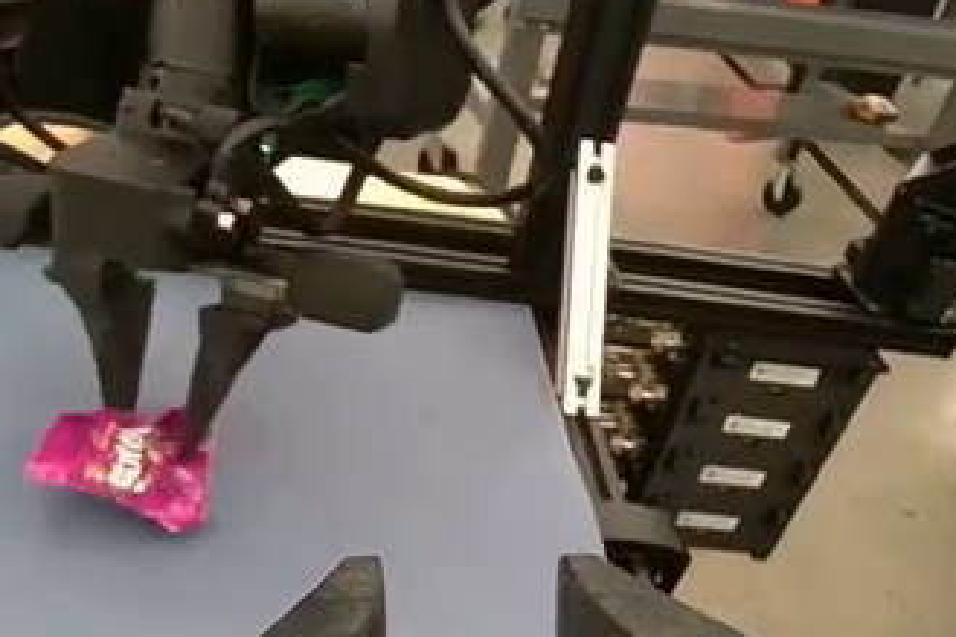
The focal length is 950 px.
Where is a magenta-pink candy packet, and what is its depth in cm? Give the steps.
Position in the image: (103, 455)
Edge pixels: (50, 426), (208, 484)
Apparent size = sqrt((208 - 50)^2 + (484 - 426)^2) = 168 px
True size ≈ 7.3 cm
Depth = focal length * true size / apparent size = 950 * 7.3 / 168 = 41.3 cm
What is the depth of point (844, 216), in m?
2.991
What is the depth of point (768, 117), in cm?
260.0
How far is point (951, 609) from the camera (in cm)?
169.1
